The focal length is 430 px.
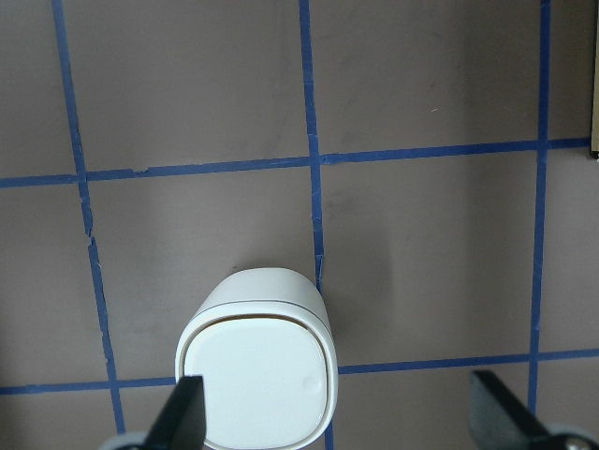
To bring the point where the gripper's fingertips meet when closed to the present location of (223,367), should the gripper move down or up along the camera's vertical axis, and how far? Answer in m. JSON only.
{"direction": "down", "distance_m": 0.055}

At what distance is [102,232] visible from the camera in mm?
461

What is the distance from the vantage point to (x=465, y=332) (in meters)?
0.485

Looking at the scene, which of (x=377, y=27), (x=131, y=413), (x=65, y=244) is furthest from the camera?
(x=131, y=413)

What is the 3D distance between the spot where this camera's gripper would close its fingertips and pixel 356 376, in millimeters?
357

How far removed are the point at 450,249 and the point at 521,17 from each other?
242 mm

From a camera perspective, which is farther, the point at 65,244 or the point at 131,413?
the point at 131,413

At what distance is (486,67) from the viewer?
1.420ft

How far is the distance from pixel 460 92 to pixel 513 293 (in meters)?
0.226

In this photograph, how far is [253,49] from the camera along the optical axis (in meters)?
0.427

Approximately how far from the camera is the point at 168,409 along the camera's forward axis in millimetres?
121

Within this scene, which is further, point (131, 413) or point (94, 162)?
point (131, 413)

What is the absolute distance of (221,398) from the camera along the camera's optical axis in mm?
350

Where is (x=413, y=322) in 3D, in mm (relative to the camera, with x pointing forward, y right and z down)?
(482, 120, 111)

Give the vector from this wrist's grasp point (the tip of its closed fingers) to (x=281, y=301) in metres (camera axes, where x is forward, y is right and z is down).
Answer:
(0.187, -0.030, 0.003)

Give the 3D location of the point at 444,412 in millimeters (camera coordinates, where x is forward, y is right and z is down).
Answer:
(503, 162, 222)

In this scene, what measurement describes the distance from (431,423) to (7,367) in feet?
1.617

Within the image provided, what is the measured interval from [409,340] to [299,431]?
0.182 meters

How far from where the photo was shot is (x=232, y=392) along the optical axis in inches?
13.74

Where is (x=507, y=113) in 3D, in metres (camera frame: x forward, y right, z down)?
(0.441, 0.207, -0.110)

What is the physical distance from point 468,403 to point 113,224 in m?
0.446

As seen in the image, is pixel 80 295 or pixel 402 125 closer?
pixel 402 125

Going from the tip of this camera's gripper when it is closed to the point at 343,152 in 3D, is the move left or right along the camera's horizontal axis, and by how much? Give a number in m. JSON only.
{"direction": "right", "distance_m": 0.029}

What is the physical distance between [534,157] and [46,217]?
1.692 ft

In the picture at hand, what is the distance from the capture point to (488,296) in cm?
47.8

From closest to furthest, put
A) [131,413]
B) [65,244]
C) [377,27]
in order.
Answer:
[377,27], [65,244], [131,413]

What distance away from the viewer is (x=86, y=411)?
499 mm
